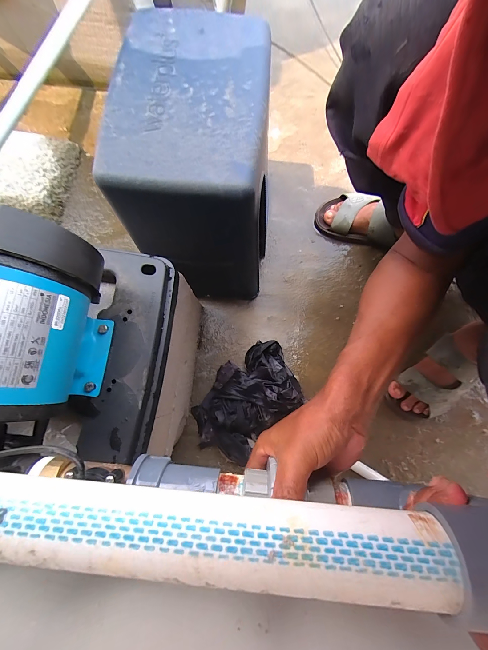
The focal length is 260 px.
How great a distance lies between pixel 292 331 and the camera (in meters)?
0.538

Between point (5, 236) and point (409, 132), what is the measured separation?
32.3cm

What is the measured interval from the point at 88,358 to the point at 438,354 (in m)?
0.557

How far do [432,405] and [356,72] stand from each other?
496 millimetres

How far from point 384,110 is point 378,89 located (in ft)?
0.054

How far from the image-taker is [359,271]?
569 mm

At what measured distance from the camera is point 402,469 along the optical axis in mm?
463

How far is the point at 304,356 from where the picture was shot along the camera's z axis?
1.719 feet

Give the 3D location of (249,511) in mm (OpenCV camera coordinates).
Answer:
(3, 78, 105)

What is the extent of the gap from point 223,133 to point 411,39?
18.8 cm

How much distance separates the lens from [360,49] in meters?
0.230

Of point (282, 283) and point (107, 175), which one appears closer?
point (107, 175)

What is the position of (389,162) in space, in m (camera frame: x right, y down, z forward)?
(0.132, -0.144, 0.236)

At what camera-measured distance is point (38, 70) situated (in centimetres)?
47.2

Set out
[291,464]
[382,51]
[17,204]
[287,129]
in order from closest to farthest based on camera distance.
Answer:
[291,464], [382,51], [17,204], [287,129]

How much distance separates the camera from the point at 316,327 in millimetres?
540

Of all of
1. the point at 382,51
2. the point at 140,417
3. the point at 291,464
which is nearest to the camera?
the point at 291,464

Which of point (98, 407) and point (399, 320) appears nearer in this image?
point (399, 320)

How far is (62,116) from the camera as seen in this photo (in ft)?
2.258

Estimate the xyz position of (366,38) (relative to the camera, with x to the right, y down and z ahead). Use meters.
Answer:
(0.102, -0.234, 0.223)

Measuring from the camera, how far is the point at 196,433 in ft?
1.629

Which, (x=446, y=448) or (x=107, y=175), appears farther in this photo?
(x=446, y=448)

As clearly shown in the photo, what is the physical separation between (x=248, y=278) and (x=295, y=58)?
24.49 inches
